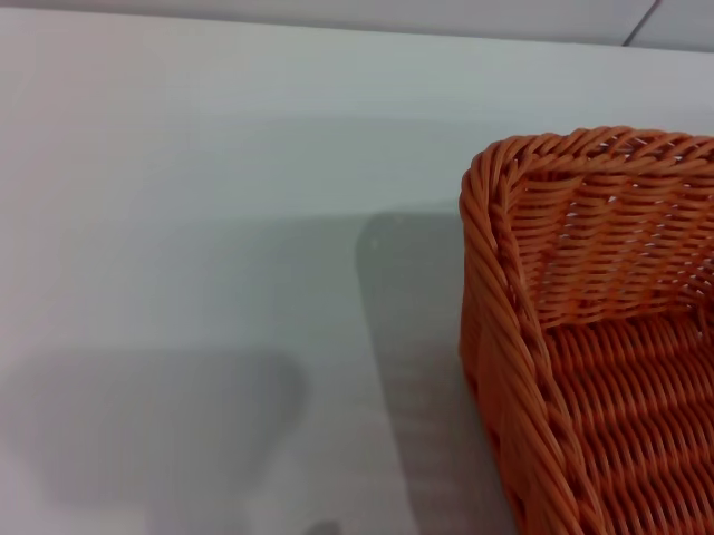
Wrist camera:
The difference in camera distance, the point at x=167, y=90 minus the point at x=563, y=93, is -8.0 cm.
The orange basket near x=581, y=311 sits 30.6 cm from the camera.
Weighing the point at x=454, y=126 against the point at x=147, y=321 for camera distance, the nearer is the point at x=147, y=321.
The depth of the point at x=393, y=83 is 37.4 cm.
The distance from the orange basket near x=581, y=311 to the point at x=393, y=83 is 16.1 cm.
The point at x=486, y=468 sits 27.1 cm from the camera.
